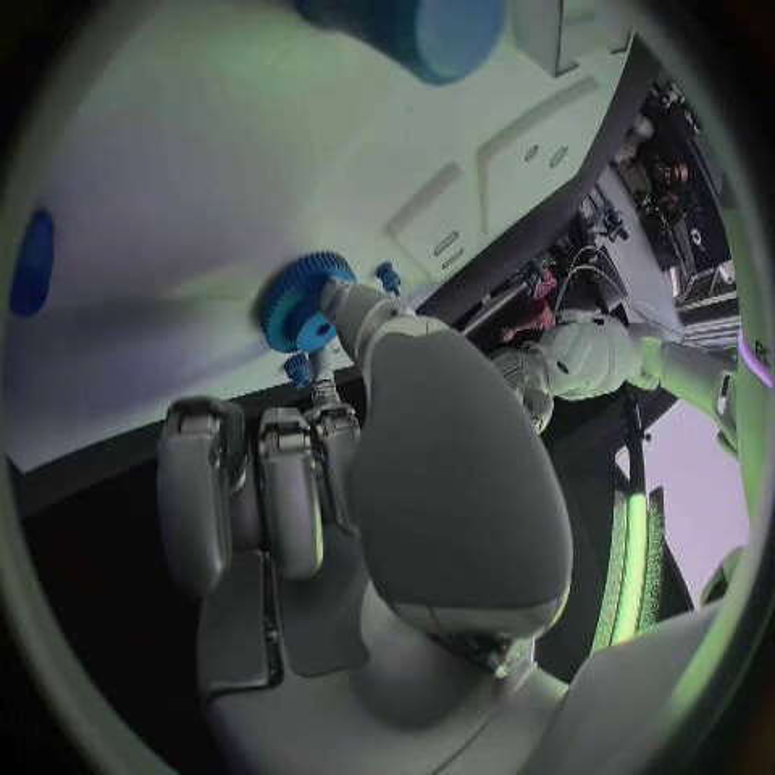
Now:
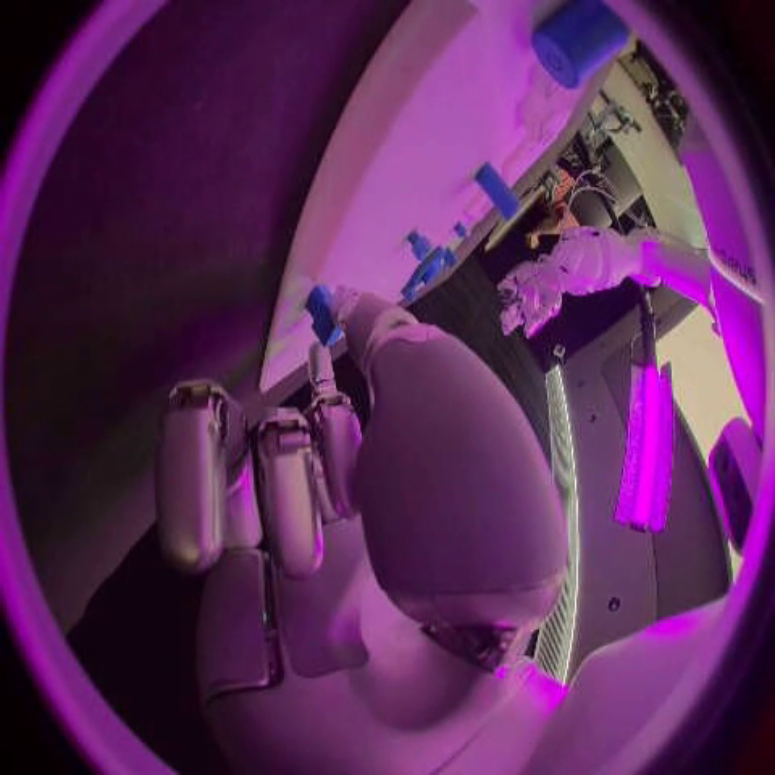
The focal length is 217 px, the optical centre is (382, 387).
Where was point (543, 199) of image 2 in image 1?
[523, 296]
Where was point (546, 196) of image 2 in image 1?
[528, 293]
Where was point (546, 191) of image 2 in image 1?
[528, 288]
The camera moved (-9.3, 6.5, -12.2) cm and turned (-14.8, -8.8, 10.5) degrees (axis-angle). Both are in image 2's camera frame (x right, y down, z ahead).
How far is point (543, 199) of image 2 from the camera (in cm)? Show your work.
Match in image 1: (523, 296)
Lens distortion: too large to triangulate
Depth by eye ≈ 109.5 cm
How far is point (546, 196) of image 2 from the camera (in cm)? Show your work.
Match in image 1: (528, 293)
Lens distortion: too large to triangulate
Depth by eye ≈ 103.2 cm
